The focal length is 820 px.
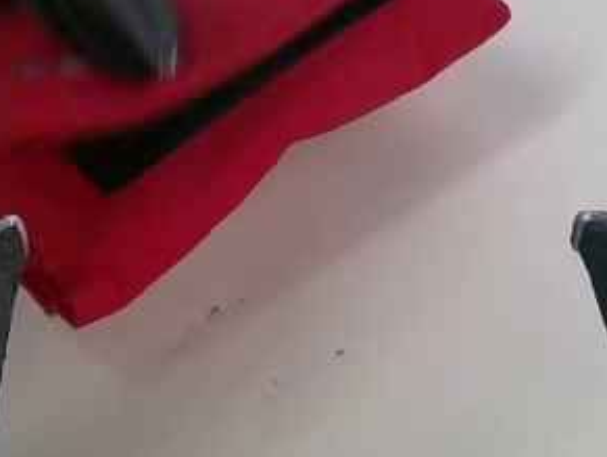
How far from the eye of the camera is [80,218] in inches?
8.39

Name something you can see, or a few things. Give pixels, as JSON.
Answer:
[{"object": "black strip", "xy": [247, 82]}]

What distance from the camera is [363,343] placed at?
0.235 m

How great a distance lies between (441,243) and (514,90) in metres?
0.078

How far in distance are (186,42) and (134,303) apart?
78 millimetres

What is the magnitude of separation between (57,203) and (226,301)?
0.058m

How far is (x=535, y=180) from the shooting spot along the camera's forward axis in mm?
279

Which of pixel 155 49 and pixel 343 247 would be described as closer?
pixel 155 49

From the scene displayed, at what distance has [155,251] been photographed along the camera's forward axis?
0.214 meters

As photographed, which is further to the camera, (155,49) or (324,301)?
(324,301)

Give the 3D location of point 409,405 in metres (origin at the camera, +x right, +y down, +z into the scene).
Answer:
(0.028, 0.048, 0.224)

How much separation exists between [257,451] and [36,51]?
12.2 cm

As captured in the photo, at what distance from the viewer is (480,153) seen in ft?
0.934

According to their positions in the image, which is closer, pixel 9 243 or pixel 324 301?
pixel 9 243

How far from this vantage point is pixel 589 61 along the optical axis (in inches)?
12.47

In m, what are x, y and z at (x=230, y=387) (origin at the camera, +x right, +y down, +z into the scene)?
(-0.020, 0.043, 0.223)

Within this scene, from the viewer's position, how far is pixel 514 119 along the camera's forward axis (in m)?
0.295

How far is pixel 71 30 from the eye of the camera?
203 millimetres
